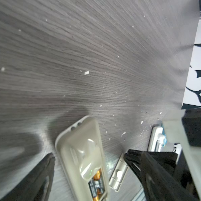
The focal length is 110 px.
1. Which way and how far, horizontally and vertically, to line the fingers up with the batteries seen at <96, 184>? [millimeters]
About 1 millimeter right and 62 millimeters down.
2. Given the gripper's current pointing direction, how far ahead of the fingertips is the batteries seen at <96, 184>? [millimeters]
Close to 15 millimeters.
